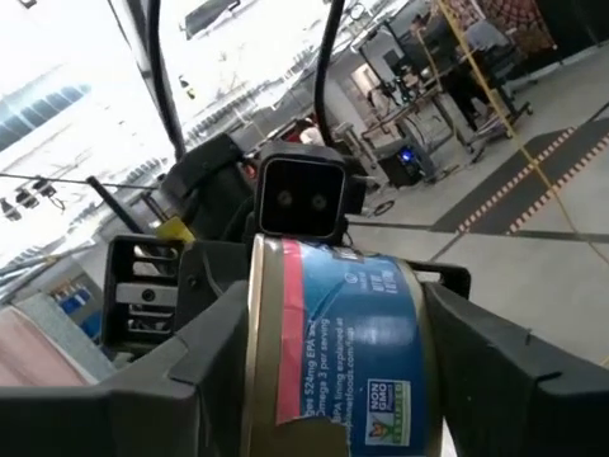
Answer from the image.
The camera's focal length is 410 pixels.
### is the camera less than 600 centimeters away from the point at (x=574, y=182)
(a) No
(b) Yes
b

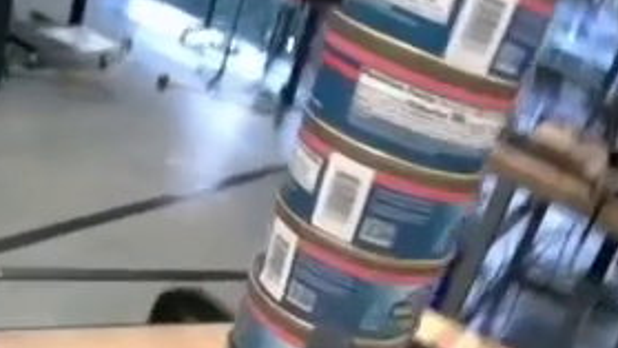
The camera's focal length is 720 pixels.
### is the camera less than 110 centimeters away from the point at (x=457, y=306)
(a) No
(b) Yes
a

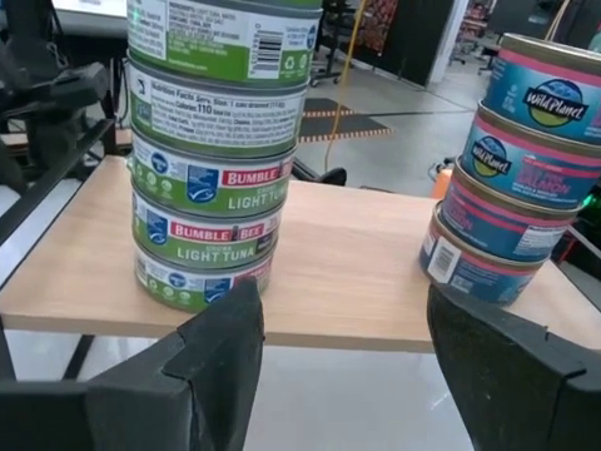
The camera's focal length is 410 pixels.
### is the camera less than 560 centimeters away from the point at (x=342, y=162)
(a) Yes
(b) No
a

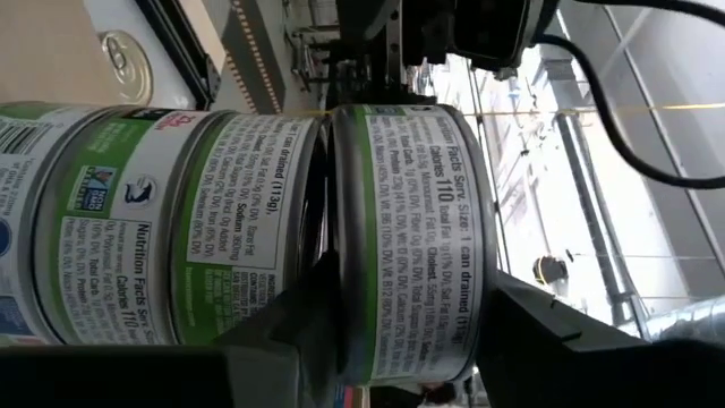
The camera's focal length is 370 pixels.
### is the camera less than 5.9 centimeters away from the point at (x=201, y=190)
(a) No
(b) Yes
a

